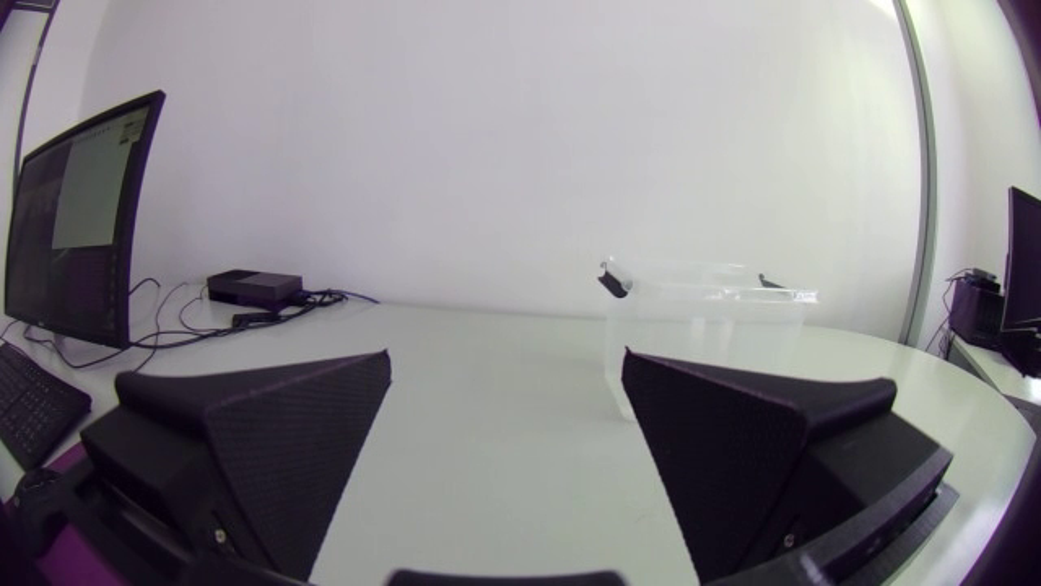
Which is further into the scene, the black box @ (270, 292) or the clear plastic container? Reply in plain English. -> In this photo, of the black box @ (270, 292) and the clear plastic container, the more distant one is the black box.
